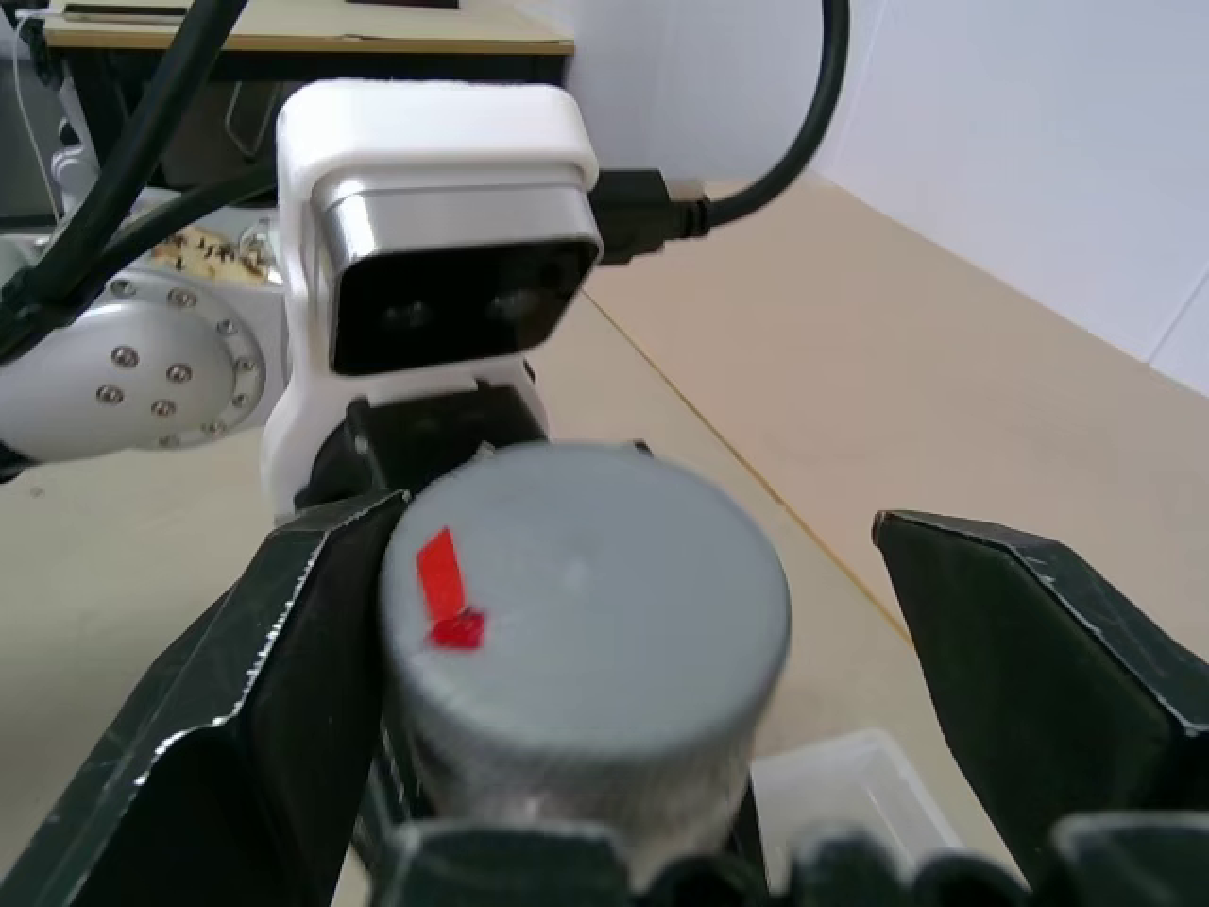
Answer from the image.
(1) How far into the scene is the lid, counting from the camera, in cm?
Solution: about 8.0 centimeters
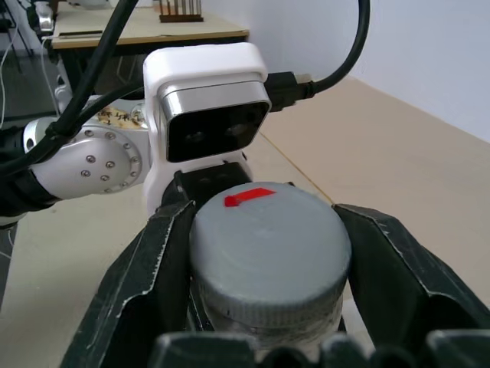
(2) How far into the scene is the round grey ribbed screw lid, counting from the camera, in cm?
Solution: about 8.2 centimeters
